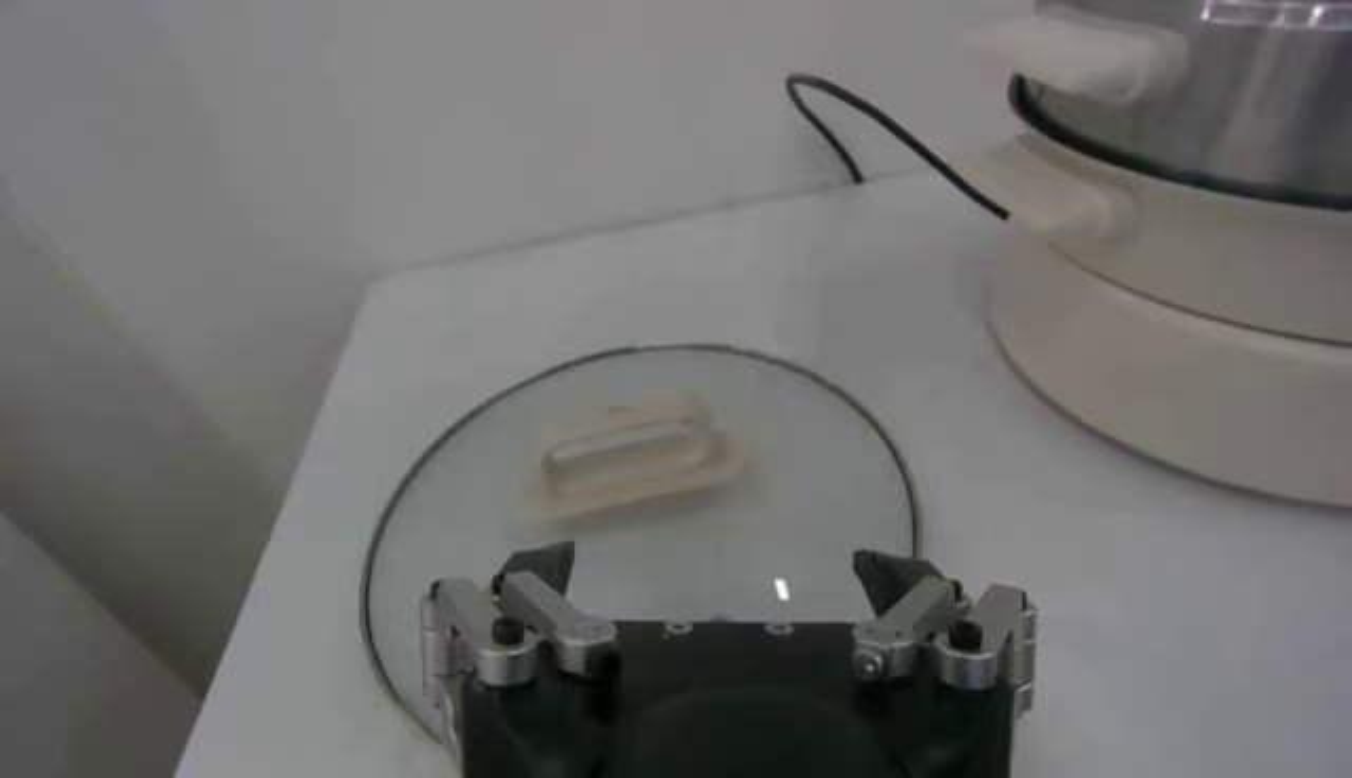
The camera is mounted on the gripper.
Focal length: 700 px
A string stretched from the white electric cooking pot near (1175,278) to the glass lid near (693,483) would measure twenty-three centimetres.
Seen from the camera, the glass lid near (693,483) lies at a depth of thirty-three centimetres.
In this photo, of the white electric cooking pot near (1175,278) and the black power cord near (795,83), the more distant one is the black power cord.
